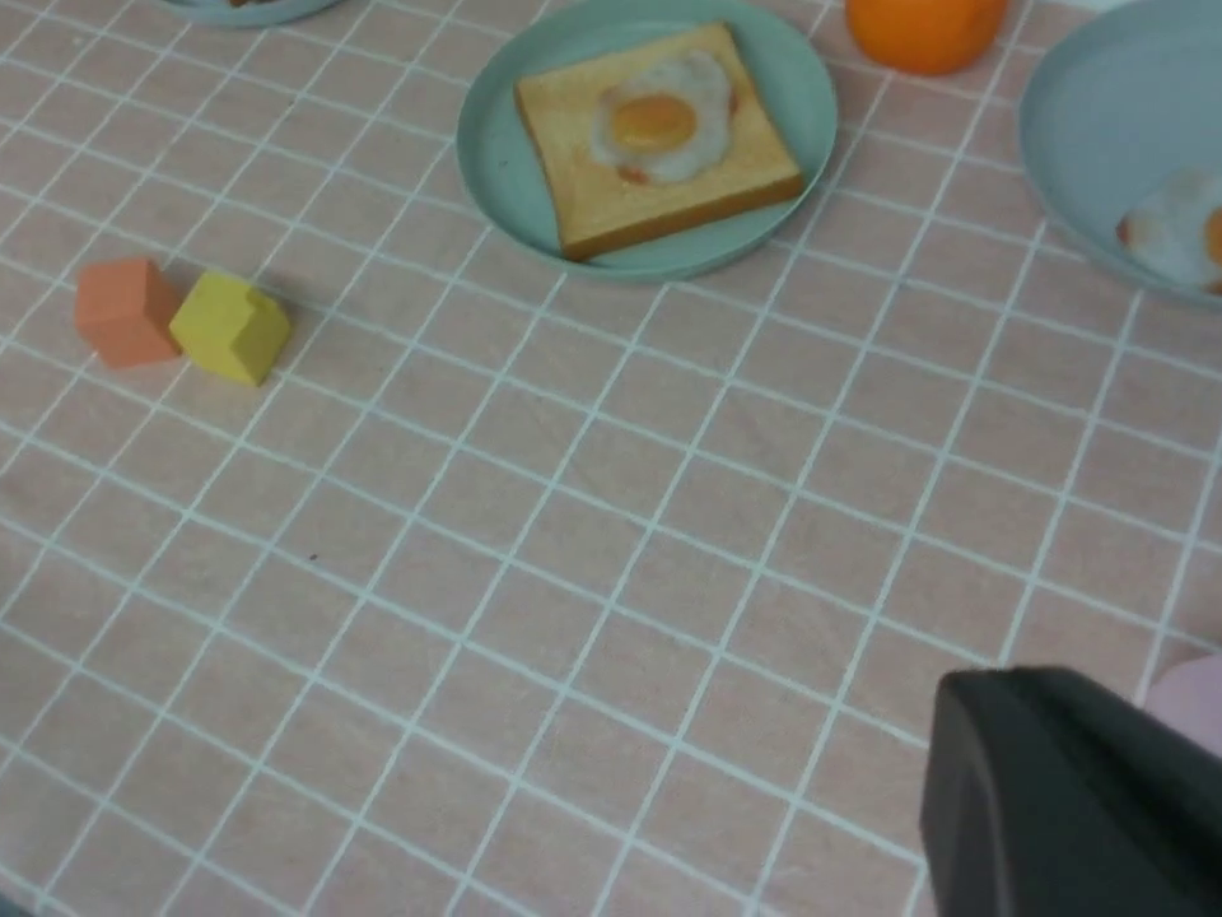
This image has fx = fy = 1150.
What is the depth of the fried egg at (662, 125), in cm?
55.6
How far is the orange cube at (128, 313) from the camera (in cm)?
55.9
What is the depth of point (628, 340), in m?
0.529
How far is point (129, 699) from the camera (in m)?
0.479
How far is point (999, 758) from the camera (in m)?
0.093
